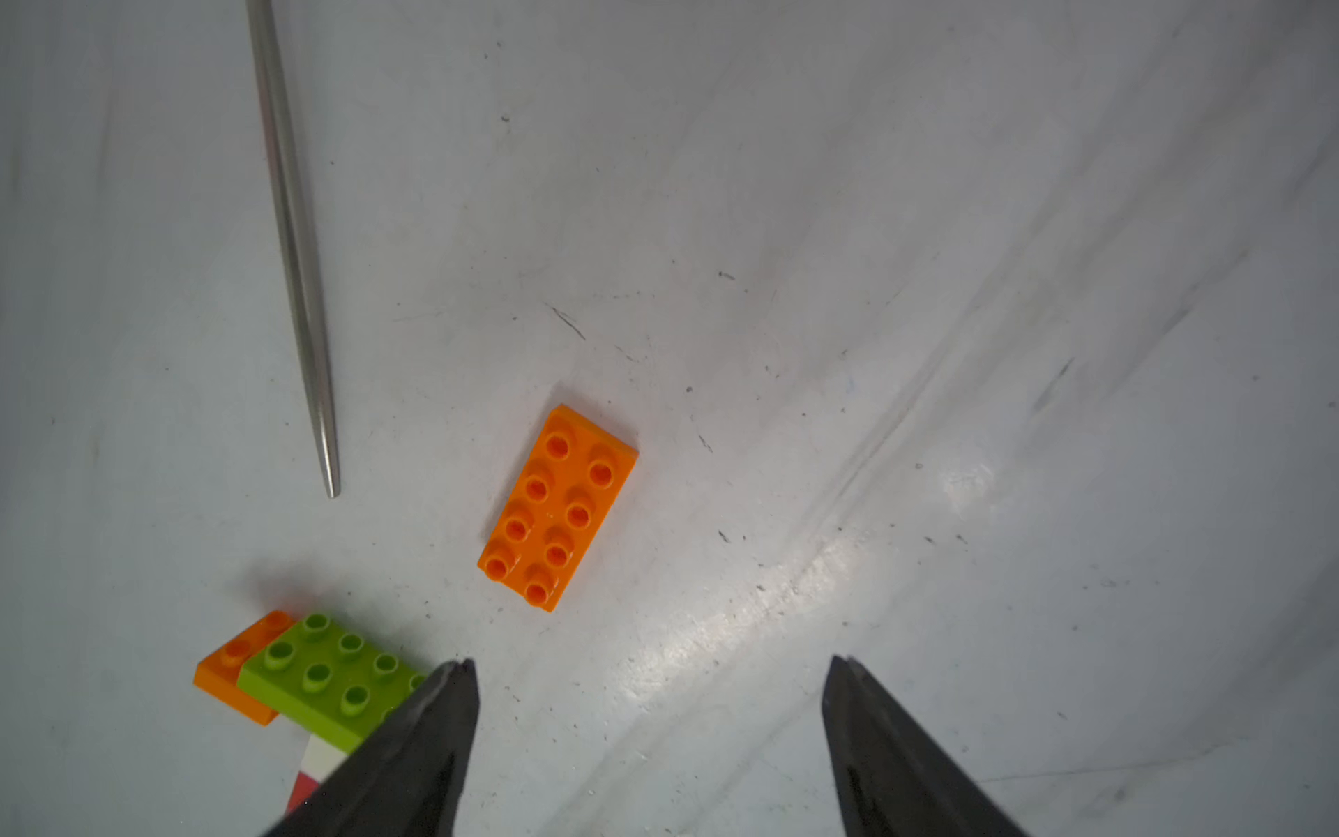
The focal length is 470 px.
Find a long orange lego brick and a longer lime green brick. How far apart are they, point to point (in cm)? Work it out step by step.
Long orange lego brick: at (574, 475), depth ~ 15.7 cm
Longer lime green brick: at (323, 678), depth ~ 17.7 cm
Difference across the image ~ 12.3 cm
Depth difference = 17.7 - 15.7 = 2.0 cm
Distance = sqrt(difference across the image**2 + depth difference**2) = sqrt(12.3**2 + 2.0**2) = 12.5 cm
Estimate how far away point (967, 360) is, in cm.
14.0
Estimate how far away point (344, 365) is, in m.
0.172
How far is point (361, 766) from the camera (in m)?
0.066
